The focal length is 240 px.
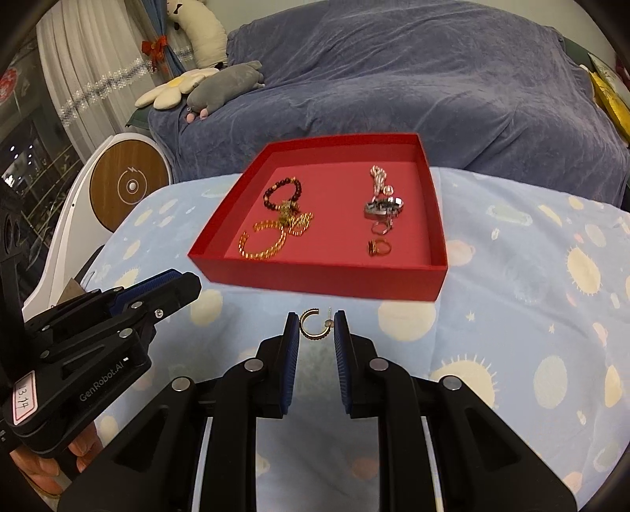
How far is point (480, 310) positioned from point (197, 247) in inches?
11.14

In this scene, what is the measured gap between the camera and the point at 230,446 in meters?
0.043

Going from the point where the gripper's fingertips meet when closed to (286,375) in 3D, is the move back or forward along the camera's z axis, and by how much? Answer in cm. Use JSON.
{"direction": "back", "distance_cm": 5.1}

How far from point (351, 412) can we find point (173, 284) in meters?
0.116

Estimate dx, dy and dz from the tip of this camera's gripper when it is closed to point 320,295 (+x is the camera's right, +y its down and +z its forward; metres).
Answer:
(0.003, 0.000, 0.090)

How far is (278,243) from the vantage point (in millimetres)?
273

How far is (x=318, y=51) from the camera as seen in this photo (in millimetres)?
867

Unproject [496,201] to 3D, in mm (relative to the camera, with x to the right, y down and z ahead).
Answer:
(230, -69, 239)

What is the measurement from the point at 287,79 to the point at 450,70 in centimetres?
77.2

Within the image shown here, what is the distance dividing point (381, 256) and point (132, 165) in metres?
1.140

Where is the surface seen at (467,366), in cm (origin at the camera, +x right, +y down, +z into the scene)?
(11.8, 8.6, 14.7)

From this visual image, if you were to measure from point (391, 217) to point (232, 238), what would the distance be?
19.7 cm

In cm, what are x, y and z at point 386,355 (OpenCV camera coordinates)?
(5.6, 7.7, 17.2)

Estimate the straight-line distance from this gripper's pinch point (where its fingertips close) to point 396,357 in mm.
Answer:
85

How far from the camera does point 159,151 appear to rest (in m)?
0.929

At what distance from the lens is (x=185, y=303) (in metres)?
0.131

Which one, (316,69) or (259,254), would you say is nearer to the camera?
(259,254)

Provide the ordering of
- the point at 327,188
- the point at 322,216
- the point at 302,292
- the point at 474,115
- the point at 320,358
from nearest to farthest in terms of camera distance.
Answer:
the point at 320,358 < the point at 302,292 < the point at 322,216 < the point at 327,188 < the point at 474,115

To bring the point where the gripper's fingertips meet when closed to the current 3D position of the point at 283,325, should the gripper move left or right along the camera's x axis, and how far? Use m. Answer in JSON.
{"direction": "left", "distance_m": 0.030}

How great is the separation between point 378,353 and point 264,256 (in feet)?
0.519

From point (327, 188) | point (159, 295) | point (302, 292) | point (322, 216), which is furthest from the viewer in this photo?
point (327, 188)

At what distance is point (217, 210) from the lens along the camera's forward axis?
0.878 feet

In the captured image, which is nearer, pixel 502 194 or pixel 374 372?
pixel 374 372

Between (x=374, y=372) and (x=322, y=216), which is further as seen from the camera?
(x=322, y=216)

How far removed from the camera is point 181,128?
939 millimetres

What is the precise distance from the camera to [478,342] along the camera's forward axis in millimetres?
155

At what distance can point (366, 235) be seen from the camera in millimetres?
257
